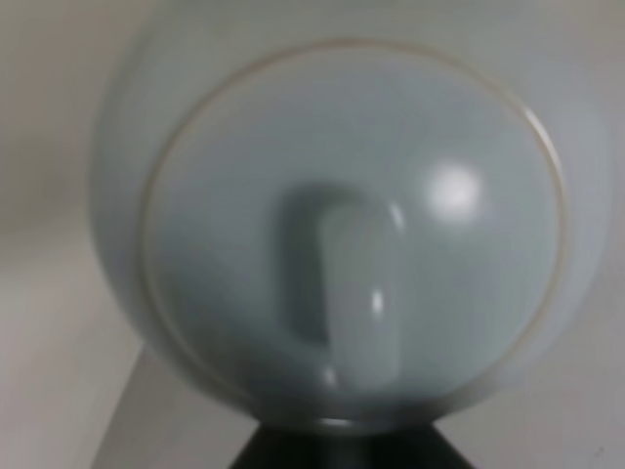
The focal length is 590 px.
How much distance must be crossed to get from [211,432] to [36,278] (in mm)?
142

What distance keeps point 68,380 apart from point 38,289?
0.251 ft

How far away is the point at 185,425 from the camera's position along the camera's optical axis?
0.318 m

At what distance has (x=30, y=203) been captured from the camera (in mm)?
191

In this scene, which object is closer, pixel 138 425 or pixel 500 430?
pixel 500 430

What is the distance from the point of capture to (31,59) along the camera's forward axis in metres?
0.160

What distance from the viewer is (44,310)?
231mm

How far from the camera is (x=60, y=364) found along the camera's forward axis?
26.5 cm

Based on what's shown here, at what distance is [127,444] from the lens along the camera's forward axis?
33.2 centimetres

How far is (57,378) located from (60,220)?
96 mm

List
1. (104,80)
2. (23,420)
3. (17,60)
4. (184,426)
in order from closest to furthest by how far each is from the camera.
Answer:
(17,60)
(104,80)
(23,420)
(184,426)

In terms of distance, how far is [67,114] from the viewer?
0.600 feet

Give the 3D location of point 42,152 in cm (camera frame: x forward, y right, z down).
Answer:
(18.3, -8.3, -2.6)

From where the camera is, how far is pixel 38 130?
0.177 m

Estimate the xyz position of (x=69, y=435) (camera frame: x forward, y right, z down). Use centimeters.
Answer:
(31.0, -12.6, 10.2)

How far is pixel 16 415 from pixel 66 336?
0.042 meters

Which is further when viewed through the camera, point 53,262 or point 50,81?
point 53,262

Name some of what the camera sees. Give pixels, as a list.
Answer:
- blue porcelain teapot (342,195)
